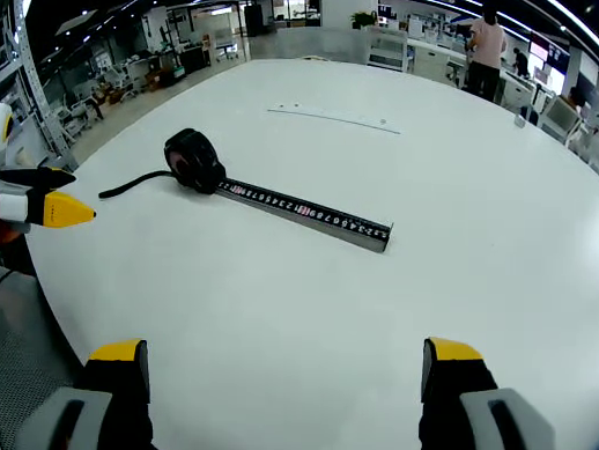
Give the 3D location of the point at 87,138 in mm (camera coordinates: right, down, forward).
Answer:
(-3334, -1405, 2598)

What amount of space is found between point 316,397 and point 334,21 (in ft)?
16.90

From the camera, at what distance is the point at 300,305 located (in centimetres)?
22.3

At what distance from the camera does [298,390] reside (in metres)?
0.17

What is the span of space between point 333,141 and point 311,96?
0.813 ft

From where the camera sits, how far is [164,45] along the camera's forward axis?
3.49 m

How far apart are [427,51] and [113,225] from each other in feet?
12.39

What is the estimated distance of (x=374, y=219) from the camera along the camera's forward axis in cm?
29.2

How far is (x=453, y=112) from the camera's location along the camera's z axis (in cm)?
54.1

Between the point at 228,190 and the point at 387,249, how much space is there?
0.22 meters

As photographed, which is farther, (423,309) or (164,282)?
(164,282)

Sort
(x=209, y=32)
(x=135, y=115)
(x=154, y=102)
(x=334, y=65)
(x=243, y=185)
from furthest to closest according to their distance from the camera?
(x=209, y=32) > (x=154, y=102) > (x=135, y=115) > (x=334, y=65) > (x=243, y=185)

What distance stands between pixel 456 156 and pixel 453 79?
3375mm

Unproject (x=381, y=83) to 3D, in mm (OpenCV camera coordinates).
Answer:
(268, -456, 667)

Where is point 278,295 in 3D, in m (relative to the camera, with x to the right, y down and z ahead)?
(-0.021, 0.069, 0.231)

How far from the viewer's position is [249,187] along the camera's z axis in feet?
1.05

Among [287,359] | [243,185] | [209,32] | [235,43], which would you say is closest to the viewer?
[287,359]

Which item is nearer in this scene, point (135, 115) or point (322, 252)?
point (322, 252)

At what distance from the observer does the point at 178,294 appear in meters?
0.23

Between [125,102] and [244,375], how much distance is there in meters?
5.36

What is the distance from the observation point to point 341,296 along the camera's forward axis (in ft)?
0.75

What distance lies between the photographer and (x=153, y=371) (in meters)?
0.17

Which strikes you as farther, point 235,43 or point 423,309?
point 235,43
